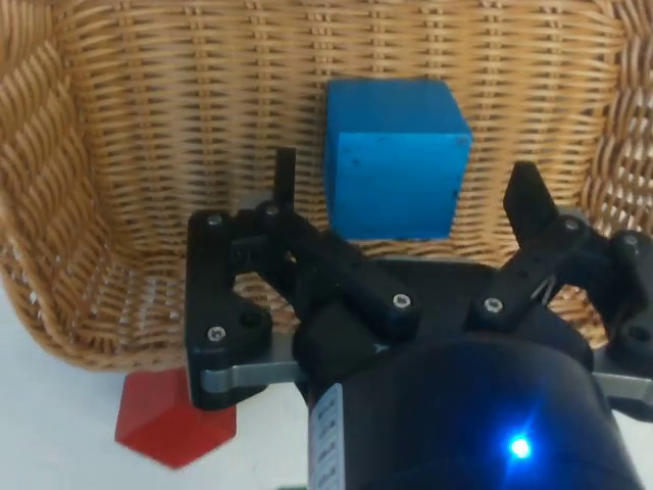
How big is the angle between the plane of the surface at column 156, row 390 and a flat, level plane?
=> 88°
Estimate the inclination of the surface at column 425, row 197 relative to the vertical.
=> 87°
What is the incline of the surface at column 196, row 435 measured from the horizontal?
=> 3°
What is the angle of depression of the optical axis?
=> 51°
